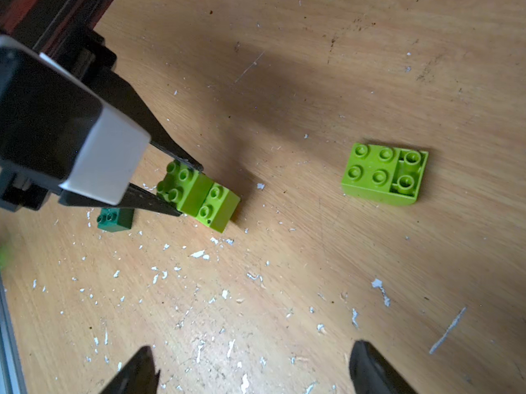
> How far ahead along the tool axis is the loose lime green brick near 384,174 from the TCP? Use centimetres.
approximately 11 centimetres
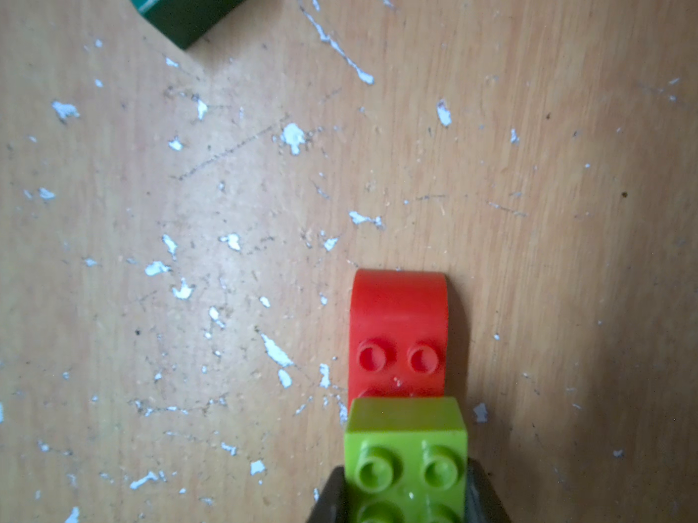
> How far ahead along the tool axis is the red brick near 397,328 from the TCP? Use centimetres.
approximately 3 centimetres
